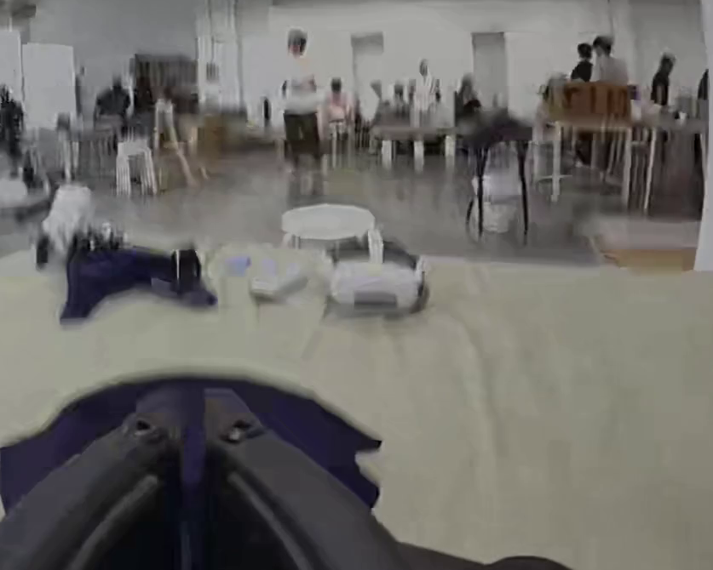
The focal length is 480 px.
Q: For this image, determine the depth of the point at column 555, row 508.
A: About 456 millimetres
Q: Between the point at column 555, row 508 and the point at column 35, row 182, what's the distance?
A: About 4219 millimetres
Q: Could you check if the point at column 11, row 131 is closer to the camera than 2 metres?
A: No
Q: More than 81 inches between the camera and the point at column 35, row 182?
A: Yes
